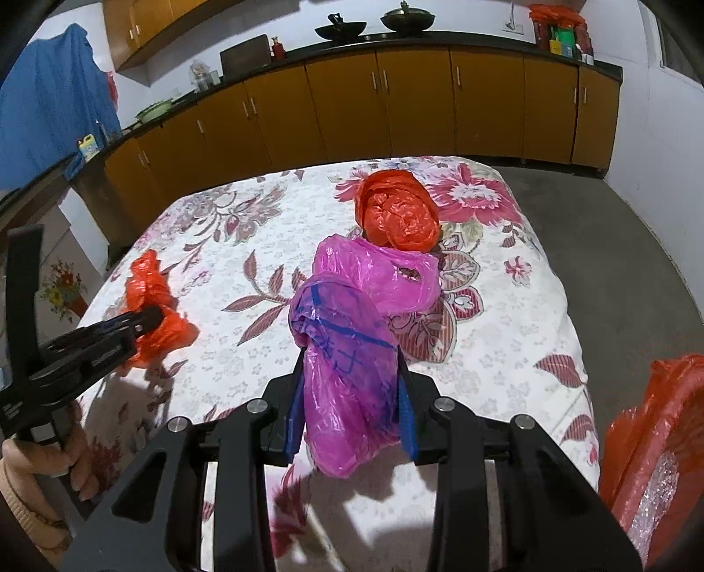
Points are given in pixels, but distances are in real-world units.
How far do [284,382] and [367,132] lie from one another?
1.534 metres

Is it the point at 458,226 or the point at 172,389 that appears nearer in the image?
the point at 172,389

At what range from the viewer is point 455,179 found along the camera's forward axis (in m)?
0.273

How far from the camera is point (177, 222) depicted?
0.346 meters

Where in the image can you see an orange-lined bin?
[655, 440]

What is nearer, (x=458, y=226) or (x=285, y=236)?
(x=458, y=226)

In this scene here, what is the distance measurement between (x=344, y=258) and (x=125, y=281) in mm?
334

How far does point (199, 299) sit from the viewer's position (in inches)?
8.51

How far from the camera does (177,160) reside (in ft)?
5.052

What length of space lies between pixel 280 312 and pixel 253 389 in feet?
0.195

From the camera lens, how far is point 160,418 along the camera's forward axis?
13.9 centimetres

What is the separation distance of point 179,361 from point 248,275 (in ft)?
0.308

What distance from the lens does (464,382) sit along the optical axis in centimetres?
12.9

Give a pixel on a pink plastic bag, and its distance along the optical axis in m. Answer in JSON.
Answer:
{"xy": [352, 352], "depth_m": 0.095}

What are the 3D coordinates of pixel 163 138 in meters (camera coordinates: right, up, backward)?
(-1.334, 1.041, -1.370)

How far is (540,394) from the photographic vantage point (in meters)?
0.110

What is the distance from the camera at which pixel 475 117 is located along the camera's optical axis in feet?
3.770

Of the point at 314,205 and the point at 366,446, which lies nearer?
the point at 366,446

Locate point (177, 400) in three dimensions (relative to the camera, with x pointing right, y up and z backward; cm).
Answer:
(-12.0, -8.0, -14.8)
